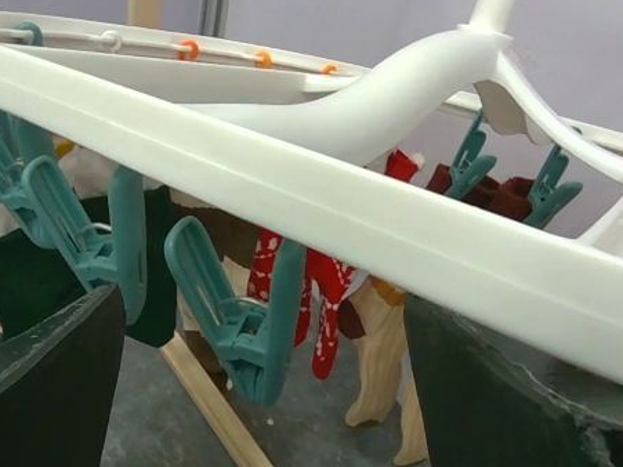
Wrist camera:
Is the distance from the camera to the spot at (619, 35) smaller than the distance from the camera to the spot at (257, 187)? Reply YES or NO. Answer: NO
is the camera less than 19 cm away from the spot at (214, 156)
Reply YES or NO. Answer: YES
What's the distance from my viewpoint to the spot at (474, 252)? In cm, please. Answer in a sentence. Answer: The camera is separated from the spot at (474, 252) by 11.5 cm.
